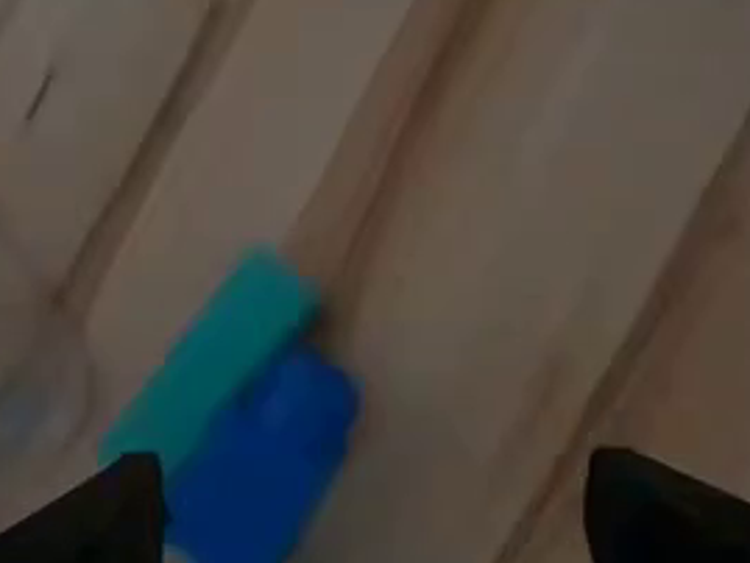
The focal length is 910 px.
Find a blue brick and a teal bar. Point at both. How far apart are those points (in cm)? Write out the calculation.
Blue brick: at (260, 469), depth ≈ 22.5 cm
Teal bar: at (210, 360), depth ≈ 24.3 cm
Gap across the image ≈ 3.0 cm
Depth gap = 24.3 − 22.5 = 1.8 cm
Straight-line distance = √(gap across the image² + depth gap²) = √(3.0² + 1.8²) = 3.5 cm
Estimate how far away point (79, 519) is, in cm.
8.4
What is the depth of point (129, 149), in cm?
26.8
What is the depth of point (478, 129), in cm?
24.5
